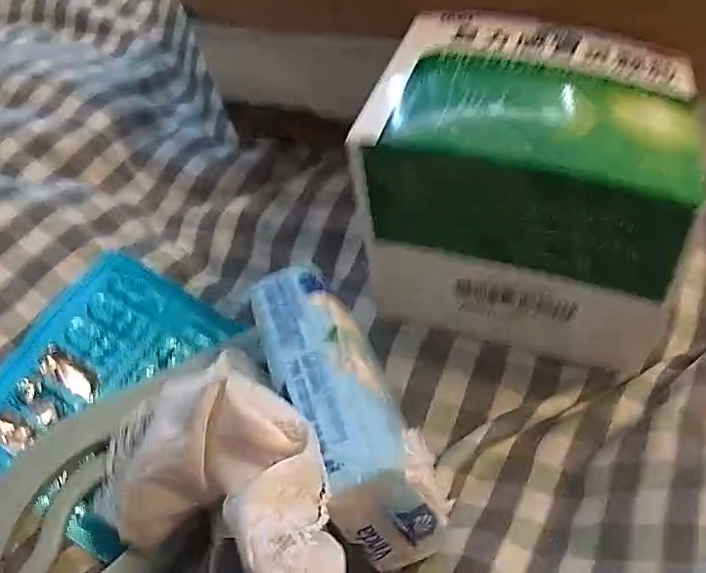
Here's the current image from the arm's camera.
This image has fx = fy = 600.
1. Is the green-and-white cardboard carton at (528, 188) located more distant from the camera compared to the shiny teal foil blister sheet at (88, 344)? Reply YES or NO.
NO
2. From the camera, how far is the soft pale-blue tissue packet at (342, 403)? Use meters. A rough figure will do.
around 0.13m
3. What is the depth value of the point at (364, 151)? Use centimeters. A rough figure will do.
around 15cm
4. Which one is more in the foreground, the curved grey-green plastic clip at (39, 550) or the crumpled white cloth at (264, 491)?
the crumpled white cloth
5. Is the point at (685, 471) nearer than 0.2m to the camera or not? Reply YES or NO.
YES
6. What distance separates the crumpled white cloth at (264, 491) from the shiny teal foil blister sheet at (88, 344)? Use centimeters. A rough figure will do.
around 10cm
